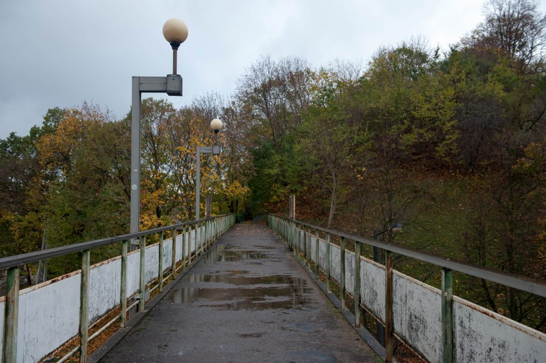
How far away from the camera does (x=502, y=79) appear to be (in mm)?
39250

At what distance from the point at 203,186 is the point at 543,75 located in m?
30.5

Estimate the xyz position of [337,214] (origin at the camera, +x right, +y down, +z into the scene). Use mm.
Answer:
(5033, 2573, 35156)

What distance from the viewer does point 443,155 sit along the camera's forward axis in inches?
1439

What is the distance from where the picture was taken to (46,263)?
38812 mm

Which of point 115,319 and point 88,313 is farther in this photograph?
point 115,319

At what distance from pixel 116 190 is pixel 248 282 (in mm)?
19187

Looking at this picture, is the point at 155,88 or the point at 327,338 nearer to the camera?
the point at 327,338

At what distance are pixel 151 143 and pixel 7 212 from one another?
65.5 feet

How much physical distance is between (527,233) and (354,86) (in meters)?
29.0

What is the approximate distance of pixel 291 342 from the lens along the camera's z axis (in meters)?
4.71

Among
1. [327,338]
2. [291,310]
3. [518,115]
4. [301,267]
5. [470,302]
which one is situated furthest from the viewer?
[518,115]

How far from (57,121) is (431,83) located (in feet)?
123

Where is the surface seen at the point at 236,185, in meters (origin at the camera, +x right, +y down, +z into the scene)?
(-2.64, 0.29, 32.44)

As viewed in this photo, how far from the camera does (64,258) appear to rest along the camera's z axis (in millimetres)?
32094

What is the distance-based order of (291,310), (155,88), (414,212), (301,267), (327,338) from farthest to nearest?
(414,212) > (301,267) > (155,88) > (291,310) > (327,338)

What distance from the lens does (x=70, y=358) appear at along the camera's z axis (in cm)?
380

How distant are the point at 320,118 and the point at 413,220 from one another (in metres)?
9.74

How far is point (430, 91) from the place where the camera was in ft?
123

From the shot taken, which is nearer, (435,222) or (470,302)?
(470,302)

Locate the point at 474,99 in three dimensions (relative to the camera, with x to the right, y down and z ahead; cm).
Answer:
(1674, -686, 3762)

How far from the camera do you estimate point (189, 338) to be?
4.89 metres

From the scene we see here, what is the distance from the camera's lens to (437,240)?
27.9 m
